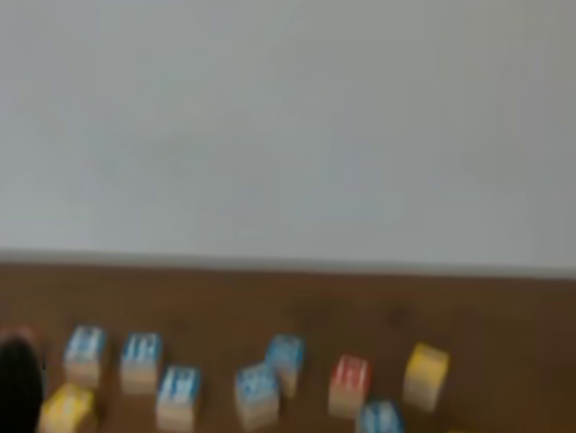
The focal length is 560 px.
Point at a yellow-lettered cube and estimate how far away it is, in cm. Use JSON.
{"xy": [428, 365], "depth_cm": 48.9}
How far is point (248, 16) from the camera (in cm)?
52.7
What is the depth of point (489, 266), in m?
0.658
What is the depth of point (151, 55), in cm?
54.5
